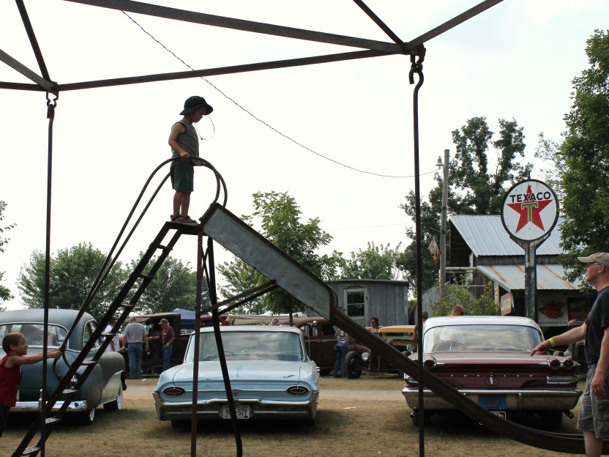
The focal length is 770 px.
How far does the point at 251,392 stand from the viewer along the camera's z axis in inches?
378

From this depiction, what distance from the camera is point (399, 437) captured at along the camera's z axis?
9874 millimetres

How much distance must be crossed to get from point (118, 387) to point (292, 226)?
13.0m

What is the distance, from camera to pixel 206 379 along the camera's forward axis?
32.1 feet

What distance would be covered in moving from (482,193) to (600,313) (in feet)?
185

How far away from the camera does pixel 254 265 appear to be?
6.37 m

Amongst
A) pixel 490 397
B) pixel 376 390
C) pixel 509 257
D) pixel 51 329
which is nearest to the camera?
pixel 490 397

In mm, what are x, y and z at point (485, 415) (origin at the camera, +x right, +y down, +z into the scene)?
(1454, 1501, 6158)

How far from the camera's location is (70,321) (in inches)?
460

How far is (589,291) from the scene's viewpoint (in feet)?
87.4

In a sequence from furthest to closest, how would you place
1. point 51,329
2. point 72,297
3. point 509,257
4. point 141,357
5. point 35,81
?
point 72,297 > point 509,257 > point 141,357 > point 51,329 > point 35,81

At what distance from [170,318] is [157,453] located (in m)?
16.6

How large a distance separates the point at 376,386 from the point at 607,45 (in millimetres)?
14528

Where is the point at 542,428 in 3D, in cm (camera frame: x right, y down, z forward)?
(317, 268, 1025)

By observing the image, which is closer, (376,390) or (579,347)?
(579,347)

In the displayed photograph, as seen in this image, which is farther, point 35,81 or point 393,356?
point 35,81

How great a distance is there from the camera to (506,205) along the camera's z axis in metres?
12.4

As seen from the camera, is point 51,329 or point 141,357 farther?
point 141,357

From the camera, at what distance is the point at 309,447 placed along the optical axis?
9.12 m

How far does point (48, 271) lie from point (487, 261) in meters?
30.7

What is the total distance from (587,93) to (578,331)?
2064 centimetres

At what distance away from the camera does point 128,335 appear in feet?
68.4

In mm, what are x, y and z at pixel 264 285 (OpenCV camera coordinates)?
(-340, 484, 6545)
